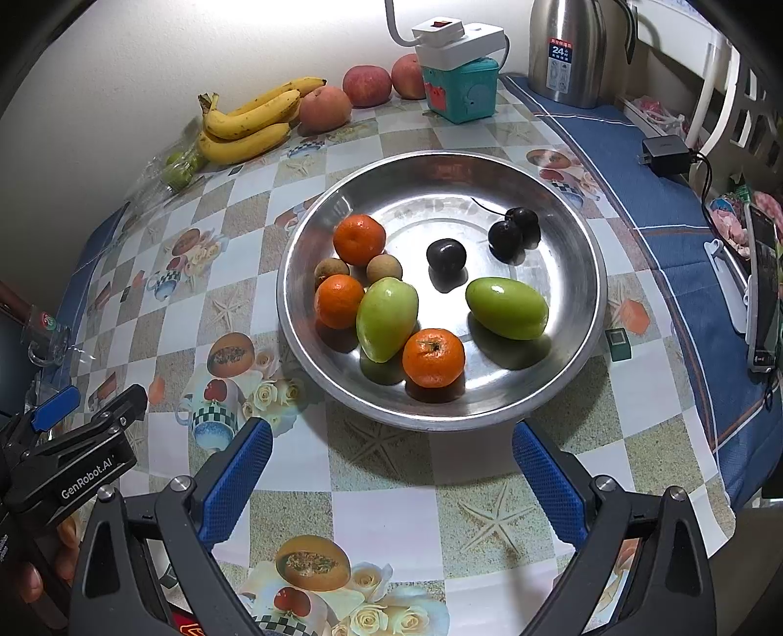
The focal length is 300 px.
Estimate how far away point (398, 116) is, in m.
0.326
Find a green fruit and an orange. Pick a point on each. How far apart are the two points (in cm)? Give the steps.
Green fruit: pixel (509, 307), depth ≈ 16.9 cm
Orange: pixel (433, 354), depth ≈ 16.9 cm
Gap across the image ≈ 5.4 cm
Depth gap = 16.9 - 16.9 = 0.0 cm
Distance = √(gap across the image² + depth gap²) = √(5.4² + 0.0²) = 5.4 cm
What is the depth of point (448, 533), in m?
0.148
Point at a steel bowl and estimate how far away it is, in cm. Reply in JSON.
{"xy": [420, 195], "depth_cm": 25.2}
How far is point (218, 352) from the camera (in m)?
0.232
